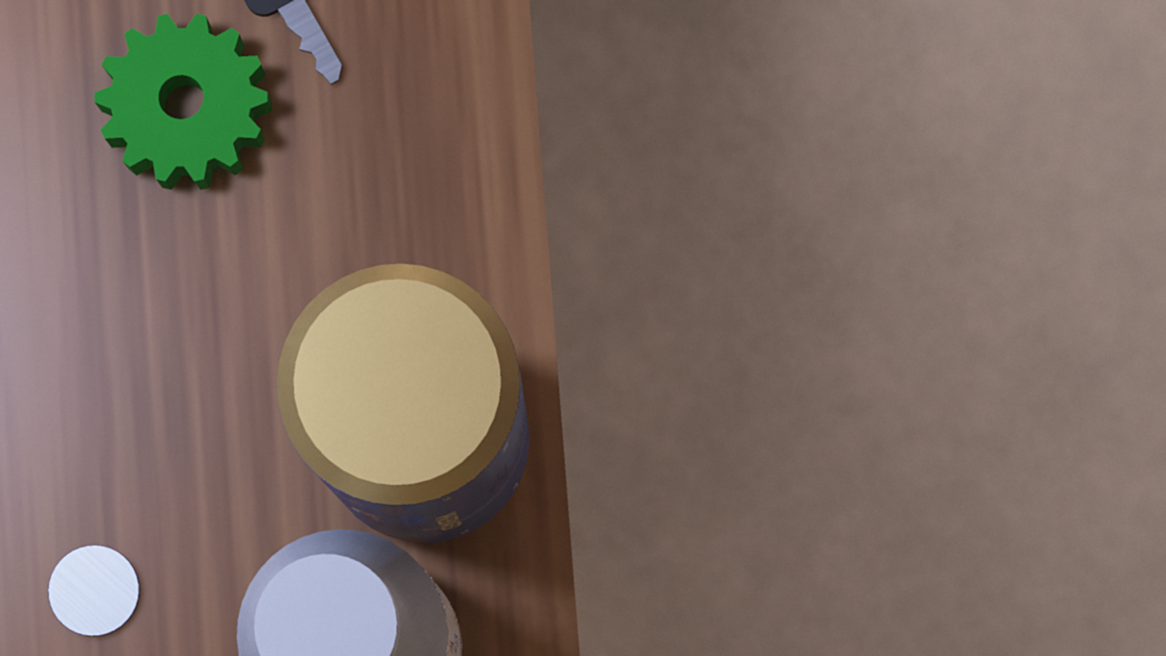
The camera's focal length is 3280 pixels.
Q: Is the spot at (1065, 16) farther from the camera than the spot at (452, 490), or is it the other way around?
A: spot at (1065, 16)
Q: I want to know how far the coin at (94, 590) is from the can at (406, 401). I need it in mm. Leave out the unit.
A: 162
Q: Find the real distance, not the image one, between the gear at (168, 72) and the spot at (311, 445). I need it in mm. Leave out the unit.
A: 168
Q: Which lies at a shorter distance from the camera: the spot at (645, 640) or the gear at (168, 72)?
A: gear at (168, 72)
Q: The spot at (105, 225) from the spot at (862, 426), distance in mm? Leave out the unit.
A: 851
